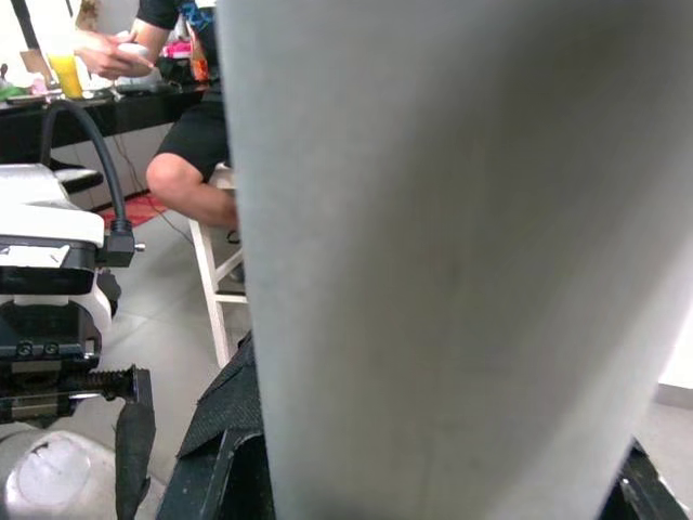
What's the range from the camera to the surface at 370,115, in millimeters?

41 mm

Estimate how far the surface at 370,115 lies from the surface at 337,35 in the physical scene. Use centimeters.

0.8 cm

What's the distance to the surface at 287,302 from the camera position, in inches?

2.0 in

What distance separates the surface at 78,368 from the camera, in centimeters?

21.5 cm

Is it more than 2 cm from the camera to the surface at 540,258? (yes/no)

yes

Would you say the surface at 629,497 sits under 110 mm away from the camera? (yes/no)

yes

